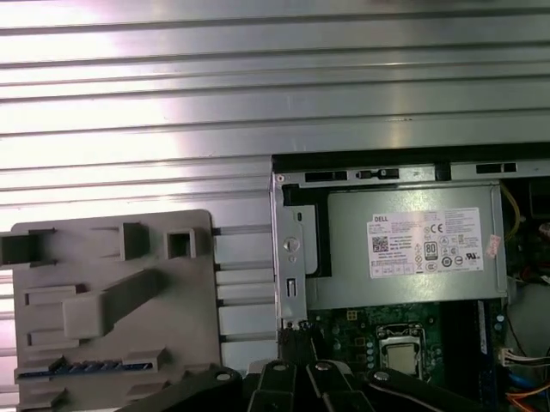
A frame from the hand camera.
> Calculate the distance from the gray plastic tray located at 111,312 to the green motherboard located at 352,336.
9.5 in.
